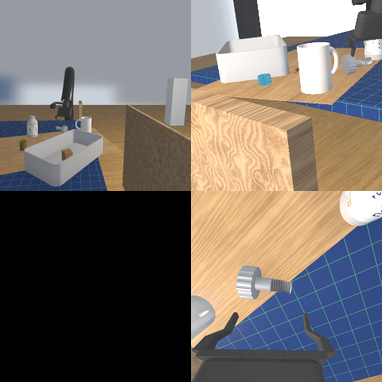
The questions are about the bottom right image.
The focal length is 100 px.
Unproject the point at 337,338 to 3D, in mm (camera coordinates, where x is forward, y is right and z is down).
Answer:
(191, 100, 102)

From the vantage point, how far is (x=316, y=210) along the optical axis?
13.5cm

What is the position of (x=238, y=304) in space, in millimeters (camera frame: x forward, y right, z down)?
(178, -90, 33)

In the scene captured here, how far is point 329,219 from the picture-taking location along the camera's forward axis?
138 millimetres

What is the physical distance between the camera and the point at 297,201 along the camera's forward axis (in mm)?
133

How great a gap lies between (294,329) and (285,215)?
193 millimetres

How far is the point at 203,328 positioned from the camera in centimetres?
16.4

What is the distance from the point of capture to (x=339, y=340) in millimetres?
192

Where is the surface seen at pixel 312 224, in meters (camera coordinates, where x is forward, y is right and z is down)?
(0.140, 0.037, -0.089)

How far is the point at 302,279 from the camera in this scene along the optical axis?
0.163m

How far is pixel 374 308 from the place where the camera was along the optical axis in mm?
171

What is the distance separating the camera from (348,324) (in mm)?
182

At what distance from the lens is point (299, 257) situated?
0.153 m

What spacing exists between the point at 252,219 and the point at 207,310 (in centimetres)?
15.8

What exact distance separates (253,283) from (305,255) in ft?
0.292
